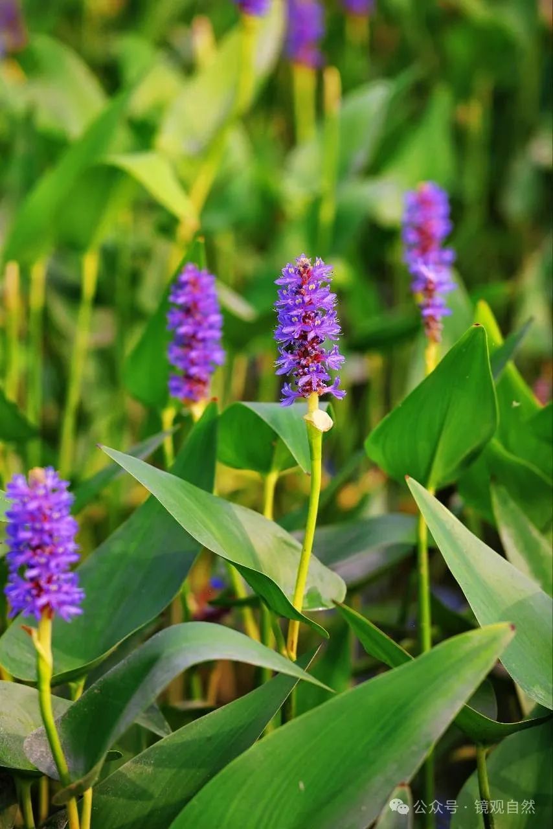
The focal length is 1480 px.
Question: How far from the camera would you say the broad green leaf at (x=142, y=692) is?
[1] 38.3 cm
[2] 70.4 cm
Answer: 2

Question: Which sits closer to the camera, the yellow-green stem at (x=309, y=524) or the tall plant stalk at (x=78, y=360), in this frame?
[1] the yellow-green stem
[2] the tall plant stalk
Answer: 1

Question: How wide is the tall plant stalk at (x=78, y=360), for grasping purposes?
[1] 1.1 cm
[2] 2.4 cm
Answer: 1

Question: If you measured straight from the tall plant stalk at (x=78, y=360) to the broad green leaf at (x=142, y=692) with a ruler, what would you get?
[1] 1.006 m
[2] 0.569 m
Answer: 2

